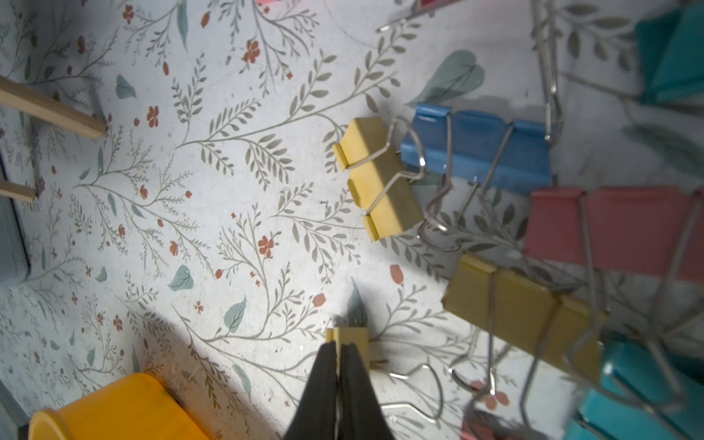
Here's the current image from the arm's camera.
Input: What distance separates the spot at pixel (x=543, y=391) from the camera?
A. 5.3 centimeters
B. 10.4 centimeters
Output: B
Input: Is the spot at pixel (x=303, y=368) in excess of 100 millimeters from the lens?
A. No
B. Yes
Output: B
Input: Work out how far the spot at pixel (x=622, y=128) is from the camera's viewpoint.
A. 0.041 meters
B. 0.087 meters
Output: B
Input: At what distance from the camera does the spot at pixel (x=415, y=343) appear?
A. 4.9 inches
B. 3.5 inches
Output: A
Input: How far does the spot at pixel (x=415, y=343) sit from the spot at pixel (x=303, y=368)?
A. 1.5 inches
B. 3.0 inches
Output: B
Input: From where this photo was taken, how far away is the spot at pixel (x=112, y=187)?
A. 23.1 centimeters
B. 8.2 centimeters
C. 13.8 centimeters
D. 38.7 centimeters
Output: A
